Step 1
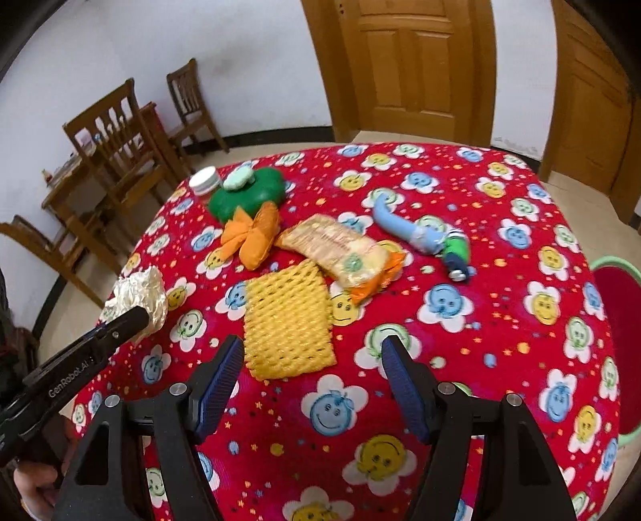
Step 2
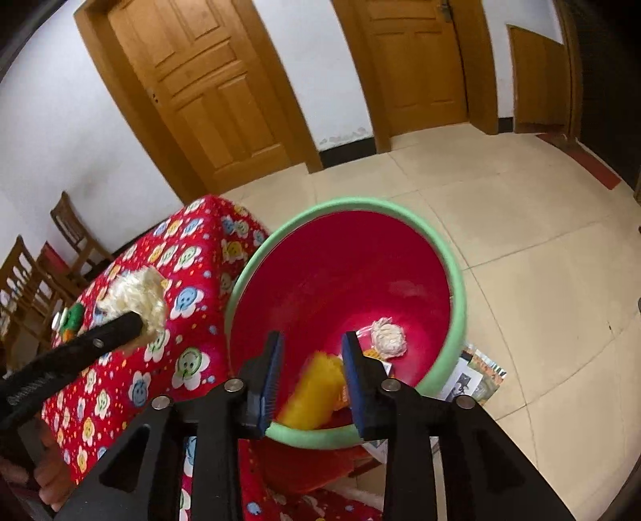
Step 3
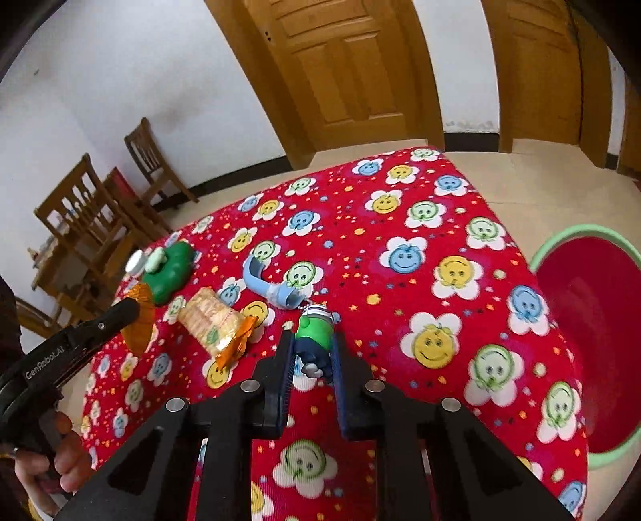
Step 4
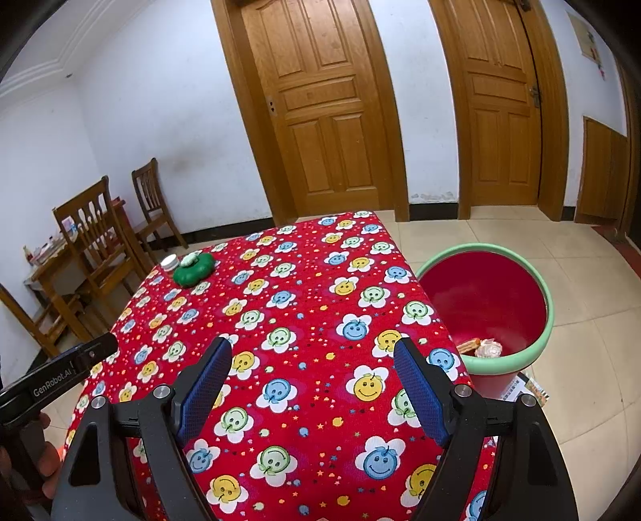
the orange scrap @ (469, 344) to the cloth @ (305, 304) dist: 0.380 metres
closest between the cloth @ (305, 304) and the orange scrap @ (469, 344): the cloth
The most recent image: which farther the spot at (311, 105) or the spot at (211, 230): the spot at (211, 230)
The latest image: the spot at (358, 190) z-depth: 1.739 metres
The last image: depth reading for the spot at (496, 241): 1.196 metres
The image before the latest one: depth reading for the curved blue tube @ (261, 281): 0.197 metres
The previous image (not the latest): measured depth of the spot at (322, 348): 0.113 metres
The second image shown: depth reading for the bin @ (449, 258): 0.181 metres
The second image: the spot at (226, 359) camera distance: 0.185 metres
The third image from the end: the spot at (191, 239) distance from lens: 0.296 metres
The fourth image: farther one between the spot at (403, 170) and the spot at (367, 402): the spot at (403, 170)
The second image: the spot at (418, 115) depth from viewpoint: 1.364 metres
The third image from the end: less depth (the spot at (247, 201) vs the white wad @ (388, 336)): the white wad @ (388, 336)
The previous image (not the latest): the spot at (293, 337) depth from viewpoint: 0.116 metres
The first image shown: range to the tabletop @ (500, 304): 0.140 metres
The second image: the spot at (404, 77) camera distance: 1.155 metres
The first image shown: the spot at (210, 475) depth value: 0.114 metres
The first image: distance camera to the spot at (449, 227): 0.191 metres
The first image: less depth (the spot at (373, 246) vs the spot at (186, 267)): the spot at (373, 246)
